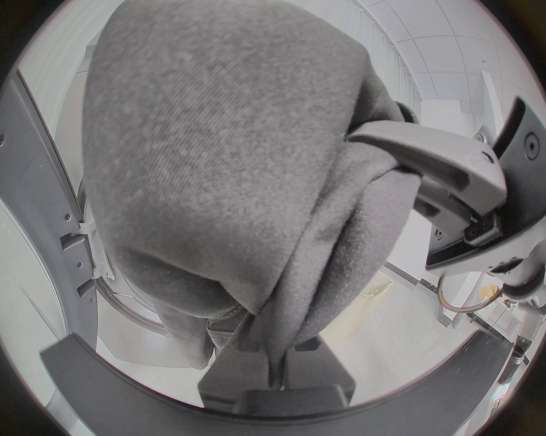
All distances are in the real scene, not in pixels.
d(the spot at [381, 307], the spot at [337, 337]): 69.8 cm
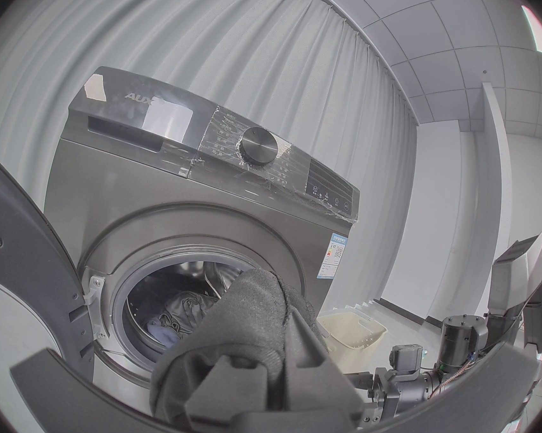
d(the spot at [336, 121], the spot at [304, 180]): 104.2 cm
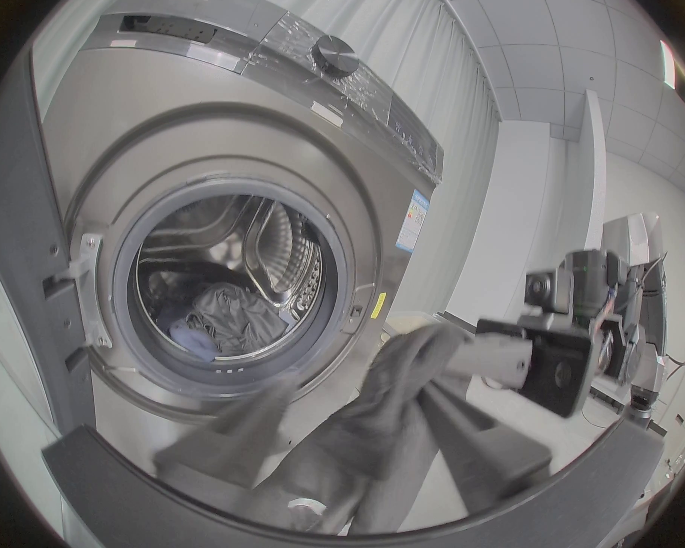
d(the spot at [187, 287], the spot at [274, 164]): 41.9 cm
